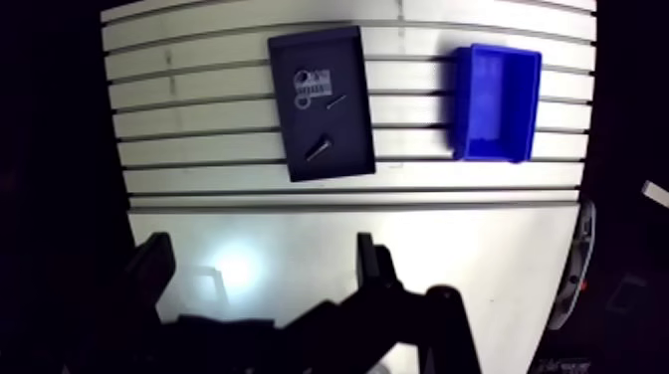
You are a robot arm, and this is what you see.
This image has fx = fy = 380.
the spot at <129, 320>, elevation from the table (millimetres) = 470
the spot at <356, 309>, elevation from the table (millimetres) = 461
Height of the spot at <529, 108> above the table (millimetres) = 64
